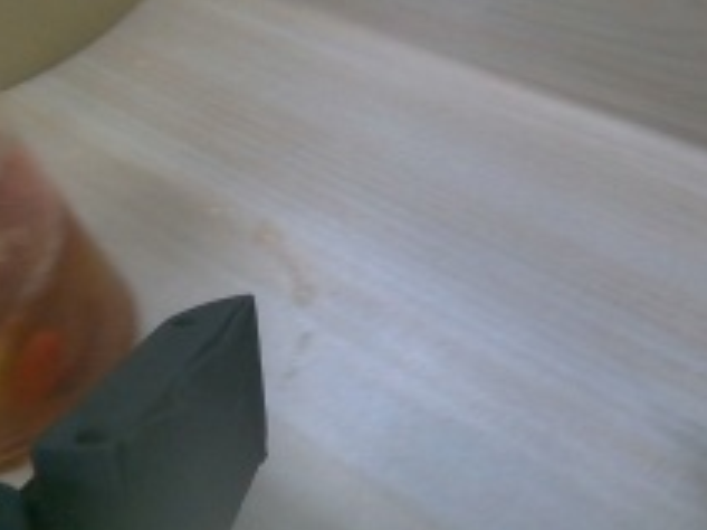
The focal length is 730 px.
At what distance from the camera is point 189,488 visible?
78 mm

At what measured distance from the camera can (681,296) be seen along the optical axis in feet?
0.435

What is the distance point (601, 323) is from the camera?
0.133 metres

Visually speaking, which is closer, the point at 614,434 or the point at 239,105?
the point at 614,434

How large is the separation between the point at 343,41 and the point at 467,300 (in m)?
0.081

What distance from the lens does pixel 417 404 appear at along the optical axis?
132 millimetres

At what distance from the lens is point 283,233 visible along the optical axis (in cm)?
15.9

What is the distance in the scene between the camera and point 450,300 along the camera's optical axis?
14.2 cm

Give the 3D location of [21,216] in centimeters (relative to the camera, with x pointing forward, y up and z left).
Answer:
(12.7, 0.8, 5.3)

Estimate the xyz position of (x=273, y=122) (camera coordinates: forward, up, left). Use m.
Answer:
(0.177, 0.033, 0.018)

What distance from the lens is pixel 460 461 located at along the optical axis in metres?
0.125

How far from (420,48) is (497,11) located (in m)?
0.023

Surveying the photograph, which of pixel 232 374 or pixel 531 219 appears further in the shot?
pixel 531 219

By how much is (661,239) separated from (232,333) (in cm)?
9.2

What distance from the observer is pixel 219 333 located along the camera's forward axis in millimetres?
87

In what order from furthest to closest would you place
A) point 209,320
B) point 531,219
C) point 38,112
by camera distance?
point 38,112
point 531,219
point 209,320

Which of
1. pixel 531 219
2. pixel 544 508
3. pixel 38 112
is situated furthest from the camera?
pixel 38 112

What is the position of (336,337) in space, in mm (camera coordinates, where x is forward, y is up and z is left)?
(143, -14, 3)

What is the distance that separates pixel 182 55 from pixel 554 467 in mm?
138

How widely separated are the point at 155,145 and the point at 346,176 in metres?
0.047

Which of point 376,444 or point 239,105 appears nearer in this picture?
point 376,444

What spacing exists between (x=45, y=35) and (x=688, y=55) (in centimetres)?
16.0

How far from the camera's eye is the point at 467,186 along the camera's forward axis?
15.6cm
